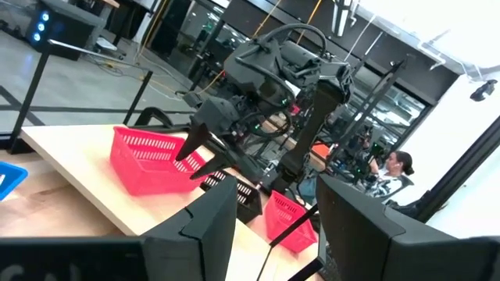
Operator: Assuming x increases rightward, does the red basket located at (166,179) have a smaller x-coordinate than the image's centre pixel?
Robot: yes
Operator: Hit the blue basket located at (12,174) from its right side, as seen in the image: would it move toward the picture's middle?
Robot: no
Operator: Is a rightward sweep from the image centre the one that risks meeting the red basket located at (166,179)?
Robot: no
